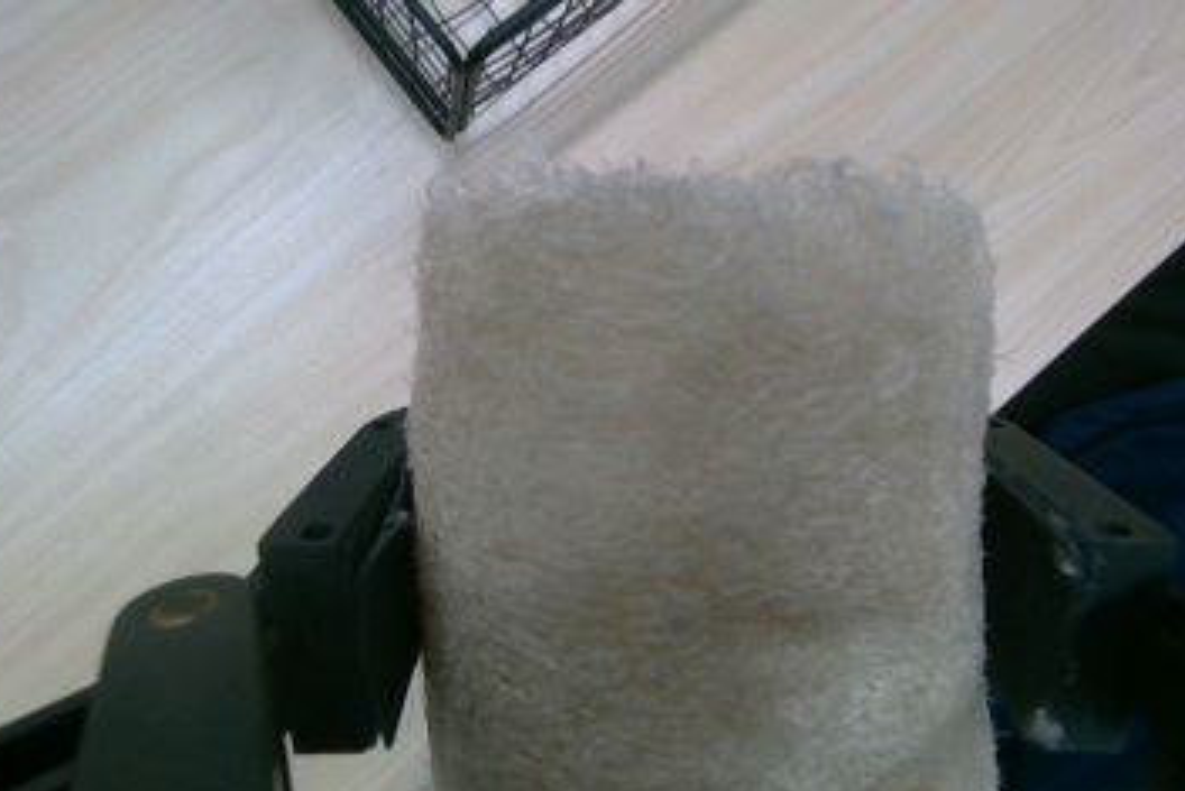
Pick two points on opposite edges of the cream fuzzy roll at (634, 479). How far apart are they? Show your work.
Real span: about 5.5 cm
Endpoints: (415, 479), (981, 479)
Span in pixels = 981 - 415 = 566 px
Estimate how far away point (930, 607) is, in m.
0.067
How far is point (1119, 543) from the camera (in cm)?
6.7
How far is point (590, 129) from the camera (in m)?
0.240
